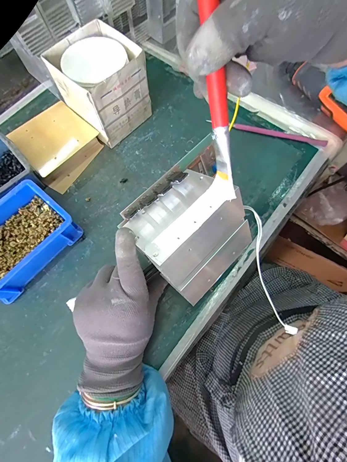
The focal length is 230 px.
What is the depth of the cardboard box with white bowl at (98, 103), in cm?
37.0
